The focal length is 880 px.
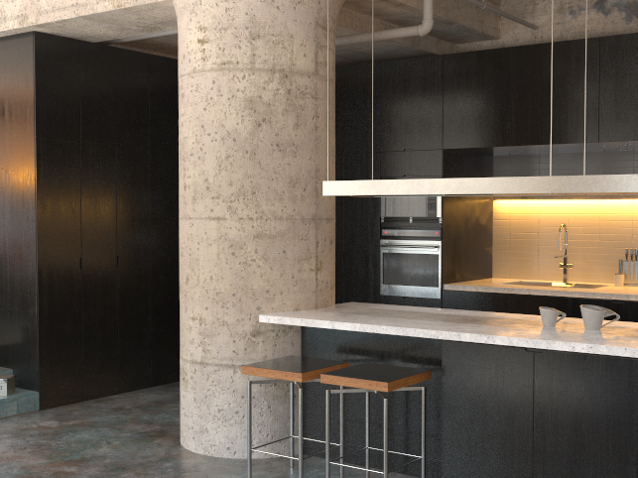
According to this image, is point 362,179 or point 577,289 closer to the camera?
point 577,289

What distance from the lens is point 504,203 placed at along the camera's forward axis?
339 inches

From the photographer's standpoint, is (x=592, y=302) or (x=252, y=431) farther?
(x=592, y=302)

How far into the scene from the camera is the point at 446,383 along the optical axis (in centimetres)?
474

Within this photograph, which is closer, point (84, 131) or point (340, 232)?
point (84, 131)

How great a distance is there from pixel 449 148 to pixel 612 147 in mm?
1414

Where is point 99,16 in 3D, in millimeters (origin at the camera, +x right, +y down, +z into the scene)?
(-1590, -1622, 6576)

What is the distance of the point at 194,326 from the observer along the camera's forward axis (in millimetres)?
5869

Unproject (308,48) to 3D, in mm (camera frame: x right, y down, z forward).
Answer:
(-68, -1247, 5785)

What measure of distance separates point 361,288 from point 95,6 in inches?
139

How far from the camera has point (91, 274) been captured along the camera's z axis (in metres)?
7.61

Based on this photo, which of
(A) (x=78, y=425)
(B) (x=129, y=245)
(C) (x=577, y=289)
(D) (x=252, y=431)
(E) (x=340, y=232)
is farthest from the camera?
(E) (x=340, y=232)

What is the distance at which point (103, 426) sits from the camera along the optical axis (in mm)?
6651

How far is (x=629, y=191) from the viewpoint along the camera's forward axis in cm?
432

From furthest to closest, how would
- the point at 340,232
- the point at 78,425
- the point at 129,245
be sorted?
1. the point at 340,232
2. the point at 129,245
3. the point at 78,425

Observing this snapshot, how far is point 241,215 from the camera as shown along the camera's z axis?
5.69 meters

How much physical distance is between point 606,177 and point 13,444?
433 centimetres

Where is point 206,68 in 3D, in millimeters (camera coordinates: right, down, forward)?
(-716, -1093, 5744)

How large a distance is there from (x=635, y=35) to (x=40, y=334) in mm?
5290

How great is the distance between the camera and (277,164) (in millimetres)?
5697

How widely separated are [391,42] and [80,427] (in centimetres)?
426

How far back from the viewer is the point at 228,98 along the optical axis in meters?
5.69

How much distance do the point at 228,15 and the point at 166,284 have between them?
3.28 m
